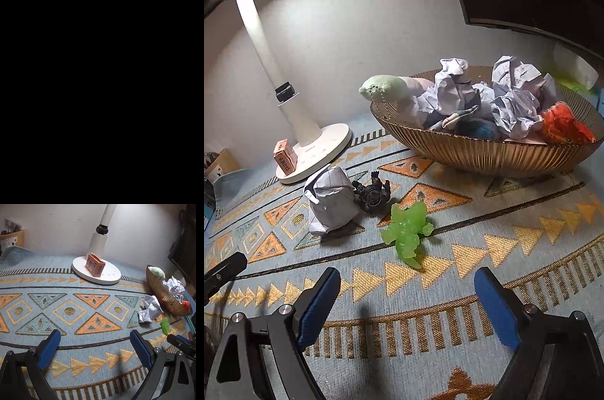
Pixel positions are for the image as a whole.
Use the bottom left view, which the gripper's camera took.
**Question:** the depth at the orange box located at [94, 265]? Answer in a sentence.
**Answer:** Looking through the camera, the orange box located at [94, 265] is about 21.1 centimetres away.

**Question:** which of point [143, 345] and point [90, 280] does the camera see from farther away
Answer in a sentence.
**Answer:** Looking at point [143, 345] and point [90, 280], the one further back is point [90, 280].

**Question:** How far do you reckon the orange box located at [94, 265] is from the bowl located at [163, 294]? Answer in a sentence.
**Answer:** A straight line from the orange box located at [94, 265] to the bowl located at [163, 294] would be 20.6 centimetres long.

